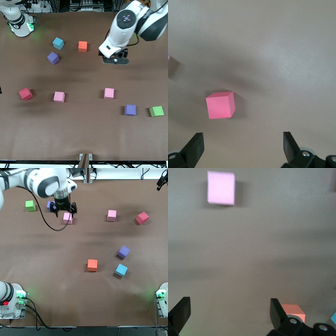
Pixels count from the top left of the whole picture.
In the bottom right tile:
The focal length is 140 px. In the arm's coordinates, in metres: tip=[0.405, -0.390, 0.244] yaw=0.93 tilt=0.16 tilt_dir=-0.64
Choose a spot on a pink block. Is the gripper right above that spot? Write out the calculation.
Pink block: at (220, 188)
Where the gripper would land: (235, 254)
Error right in the picture ≈ -0.026 m
Error up in the picture ≈ 0.170 m
Picture right, in the arm's axes = (cos(yaw), sin(yaw)) = (cos(0.93), sin(0.93)) = (0.598, 0.802)
Picture up, in the arm's axes = (-sin(yaw), cos(yaw)) = (-0.802, 0.598)
Move = error right × picture right + error up × picture up = -0.026 × (0.598, 0.802) + 0.170 × (-0.802, 0.598) = (-0.152, 0.081) m
Target = tip + move = (0.405, -0.390) + (-0.152, 0.081) = (0.253, -0.309) m
Length of the move = √((-0.152)² + 0.081²) = 0.172 m
Lined up (within 0.02 m)? 0.172 ≥ 0.02, so no
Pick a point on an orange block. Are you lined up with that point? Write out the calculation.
Orange block: at (293, 311)
Where the gripper would land: (235, 254)
Error right in the picture ≈ 0.176 m
Error up in the picture ≈ -0.179 m
Picture right, in the arm's axes = (cos(yaw), sin(yaw)) = (cos(0.93), sin(0.93)) = (0.598, 0.802)
Picture up, in the arm's axes = (-sin(yaw), cos(yaw)) = (-0.802, 0.598)
Move = error right × picture right + error up × picture up = 0.176 × (0.598, 0.802) + (-0.179) × (-0.802, 0.598) = (0.249, 0.034) m
Target = tip + move = (0.405, -0.390) + (0.249, 0.034) = (0.654, -0.356) m
Length of the move = √(0.249² + 0.034²) = 0.251 m
Lined up (within 0.02 m)? 0.251 ≥ 0.02, so no
